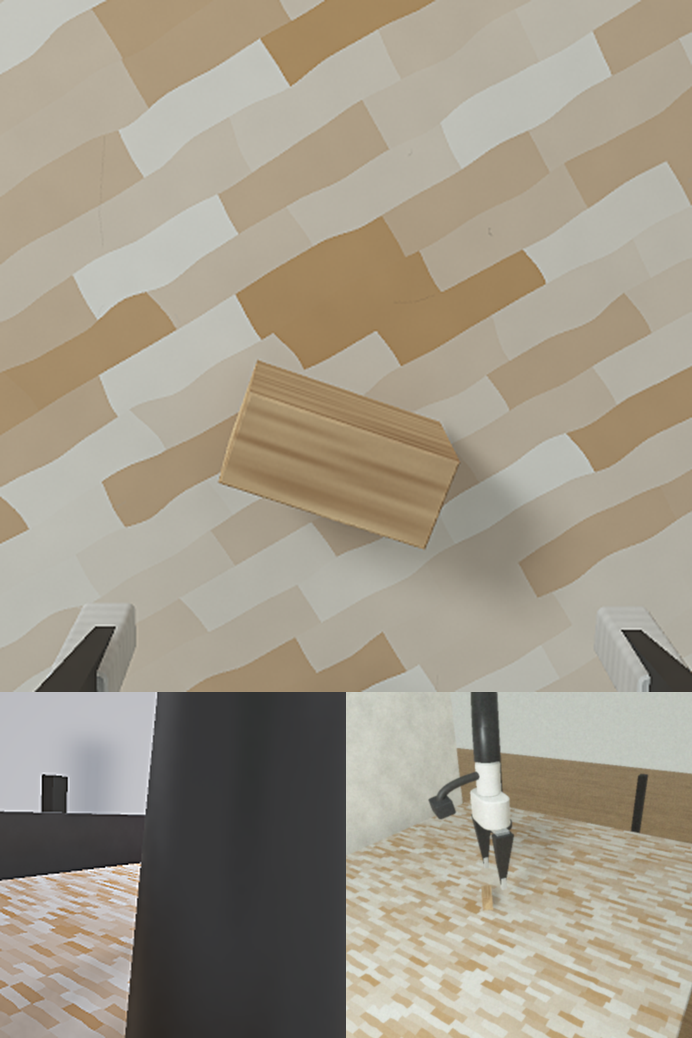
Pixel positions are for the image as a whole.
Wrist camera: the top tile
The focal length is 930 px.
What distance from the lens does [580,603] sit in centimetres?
22.8

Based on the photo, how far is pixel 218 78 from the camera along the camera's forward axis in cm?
20.0

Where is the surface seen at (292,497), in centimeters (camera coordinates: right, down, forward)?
(-1.1, 3.1, 18.8)

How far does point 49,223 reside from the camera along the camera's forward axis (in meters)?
0.20

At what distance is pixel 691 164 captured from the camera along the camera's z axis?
8.18 inches

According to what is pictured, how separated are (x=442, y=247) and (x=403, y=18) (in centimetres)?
5.0

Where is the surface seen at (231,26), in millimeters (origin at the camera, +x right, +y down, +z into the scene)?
(-24, -68, 198)

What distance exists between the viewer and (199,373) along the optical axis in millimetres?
213

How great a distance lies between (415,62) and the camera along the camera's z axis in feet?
0.66

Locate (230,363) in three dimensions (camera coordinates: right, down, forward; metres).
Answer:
(-0.027, 0.004, 0.212)

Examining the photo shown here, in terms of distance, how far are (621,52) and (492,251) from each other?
0.05 metres

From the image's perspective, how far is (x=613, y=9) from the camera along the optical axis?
7.89 inches

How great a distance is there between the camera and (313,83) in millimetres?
201

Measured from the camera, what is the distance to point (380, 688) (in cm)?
23.1
